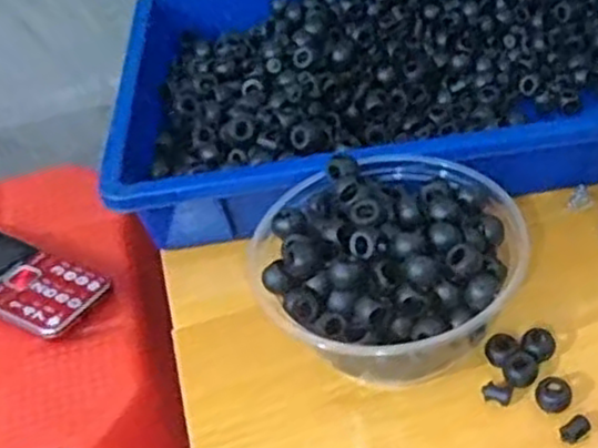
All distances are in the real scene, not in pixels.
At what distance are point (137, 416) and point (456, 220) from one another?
21.7cm

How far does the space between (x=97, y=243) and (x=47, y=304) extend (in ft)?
0.211

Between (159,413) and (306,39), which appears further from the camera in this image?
(306,39)

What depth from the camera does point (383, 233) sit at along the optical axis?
383mm

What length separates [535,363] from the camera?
1.252ft

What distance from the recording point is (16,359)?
504 mm

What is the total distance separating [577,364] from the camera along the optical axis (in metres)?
0.382

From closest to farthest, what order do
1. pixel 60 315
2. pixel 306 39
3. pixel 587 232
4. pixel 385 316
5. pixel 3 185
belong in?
pixel 385 316, pixel 587 232, pixel 60 315, pixel 306 39, pixel 3 185

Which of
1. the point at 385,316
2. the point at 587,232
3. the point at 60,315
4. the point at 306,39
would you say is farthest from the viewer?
the point at 306,39

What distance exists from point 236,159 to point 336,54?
11.2 centimetres

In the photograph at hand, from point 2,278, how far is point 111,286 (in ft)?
0.210

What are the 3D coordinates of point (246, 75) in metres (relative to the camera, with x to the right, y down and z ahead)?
(-0.031, -0.097, 0.545)

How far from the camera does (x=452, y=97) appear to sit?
546 millimetres

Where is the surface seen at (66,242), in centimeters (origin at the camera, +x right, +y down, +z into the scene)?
(-15.0, 1.4, 56.7)

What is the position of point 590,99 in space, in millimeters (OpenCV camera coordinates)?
(203, -88, 532)

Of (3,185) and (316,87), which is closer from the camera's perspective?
(316,87)

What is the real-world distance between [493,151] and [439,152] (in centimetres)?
3.3

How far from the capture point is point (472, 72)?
0.556 m

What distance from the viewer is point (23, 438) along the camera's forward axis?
1.506 ft

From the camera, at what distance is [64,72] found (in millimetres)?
673

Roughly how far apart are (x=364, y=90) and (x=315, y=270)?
0.202 meters

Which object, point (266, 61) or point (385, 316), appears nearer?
point (385, 316)

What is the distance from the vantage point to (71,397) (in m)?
0.475
